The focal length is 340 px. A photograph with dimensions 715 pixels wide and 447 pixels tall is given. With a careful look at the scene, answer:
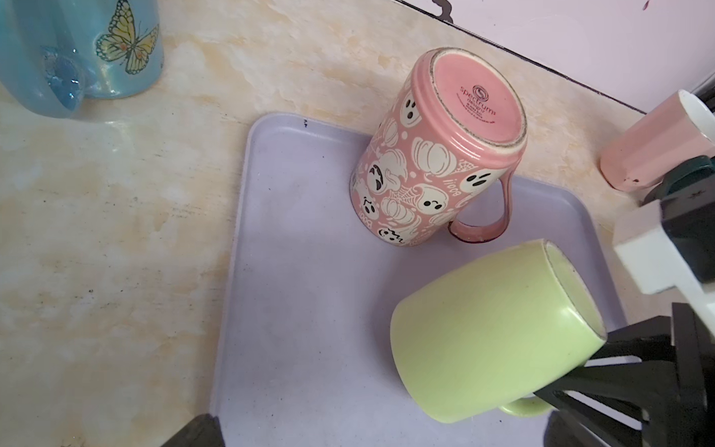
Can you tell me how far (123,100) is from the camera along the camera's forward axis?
0.253 meters

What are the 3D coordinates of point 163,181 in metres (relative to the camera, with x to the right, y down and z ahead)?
(-0.128, -0.026, 0.237)

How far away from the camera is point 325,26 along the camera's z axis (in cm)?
37.2

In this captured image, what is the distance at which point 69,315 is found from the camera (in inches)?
7.39

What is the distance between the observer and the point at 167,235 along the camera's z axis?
0.729ft

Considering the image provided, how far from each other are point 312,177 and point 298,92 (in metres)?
0.087

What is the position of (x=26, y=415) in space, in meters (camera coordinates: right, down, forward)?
(-0.155, 0.085, 0.165)

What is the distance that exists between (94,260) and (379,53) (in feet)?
1.054

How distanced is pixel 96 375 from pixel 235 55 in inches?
9.73

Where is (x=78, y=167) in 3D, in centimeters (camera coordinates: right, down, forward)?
(-17.1, -3.1, 22.3)

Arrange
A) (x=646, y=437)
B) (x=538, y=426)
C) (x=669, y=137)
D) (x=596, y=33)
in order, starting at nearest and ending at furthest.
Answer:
1. (x=646, y=437)
2. (x=538, y=426)
3. (x=669, y=137)
4. (x=596, y=33)

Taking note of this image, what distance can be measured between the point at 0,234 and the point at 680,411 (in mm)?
356

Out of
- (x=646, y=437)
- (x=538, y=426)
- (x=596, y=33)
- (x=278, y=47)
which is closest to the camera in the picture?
(x=646, y=437)

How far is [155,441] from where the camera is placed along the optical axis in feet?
0.575

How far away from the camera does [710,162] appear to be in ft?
1.211

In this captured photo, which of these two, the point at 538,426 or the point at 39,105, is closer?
the point at 39,105

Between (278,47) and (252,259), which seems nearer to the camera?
(252,259)

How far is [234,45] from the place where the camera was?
313 millimetres

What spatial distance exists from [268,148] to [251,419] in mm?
180

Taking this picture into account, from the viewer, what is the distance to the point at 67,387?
0.174 metres

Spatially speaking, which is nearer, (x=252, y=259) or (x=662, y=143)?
(x=252, y=259)

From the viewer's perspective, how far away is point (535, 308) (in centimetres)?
16.1

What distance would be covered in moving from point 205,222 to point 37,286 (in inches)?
3.46
